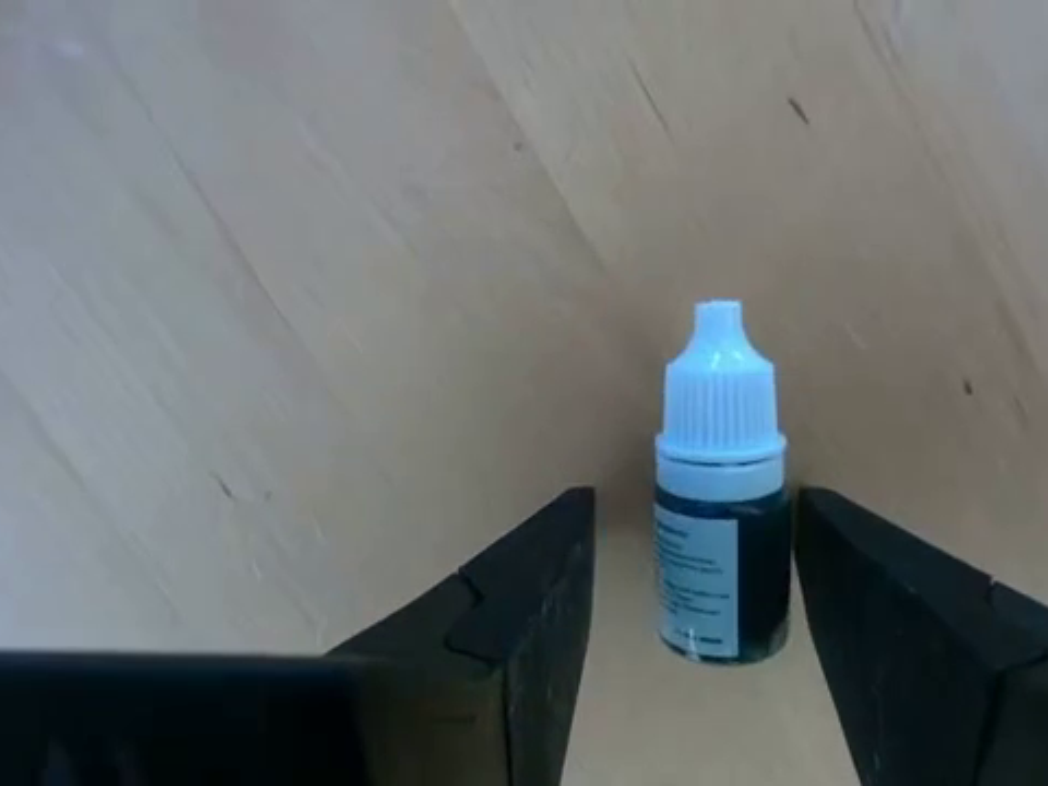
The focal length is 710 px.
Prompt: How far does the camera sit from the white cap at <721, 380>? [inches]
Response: Its depth is about 3.5 in.

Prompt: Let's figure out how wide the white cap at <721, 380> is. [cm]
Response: 1.4 cm, roughly.

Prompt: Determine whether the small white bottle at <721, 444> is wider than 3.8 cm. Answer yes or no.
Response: No

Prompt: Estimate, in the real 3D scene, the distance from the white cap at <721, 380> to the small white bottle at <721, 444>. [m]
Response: Just about 0.008 m.

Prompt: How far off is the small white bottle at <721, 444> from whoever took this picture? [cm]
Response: I'd say 9.0 cm.

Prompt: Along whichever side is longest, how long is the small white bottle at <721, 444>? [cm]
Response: It measures roughly 4.8 cm.

